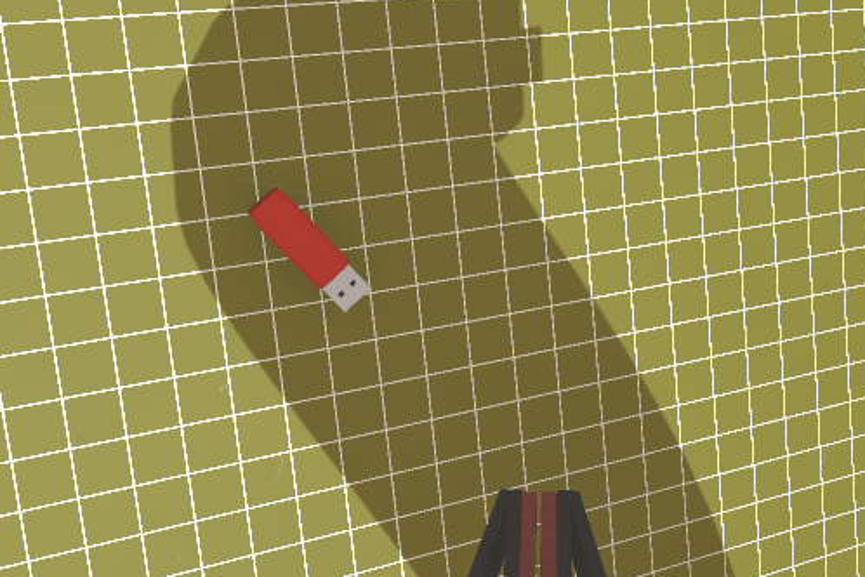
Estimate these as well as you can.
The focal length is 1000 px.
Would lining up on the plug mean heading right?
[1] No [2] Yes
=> [1]
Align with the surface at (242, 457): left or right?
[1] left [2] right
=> [1]
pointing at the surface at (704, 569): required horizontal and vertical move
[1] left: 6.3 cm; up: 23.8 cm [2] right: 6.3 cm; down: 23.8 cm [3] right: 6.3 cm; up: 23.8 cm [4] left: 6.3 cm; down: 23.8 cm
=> [2]
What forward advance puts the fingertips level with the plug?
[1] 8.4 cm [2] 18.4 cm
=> [2]
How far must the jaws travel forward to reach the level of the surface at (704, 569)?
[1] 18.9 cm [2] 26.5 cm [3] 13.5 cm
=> [1]
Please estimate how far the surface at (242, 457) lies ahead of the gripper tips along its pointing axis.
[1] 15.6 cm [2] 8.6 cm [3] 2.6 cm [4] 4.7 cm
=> [1]
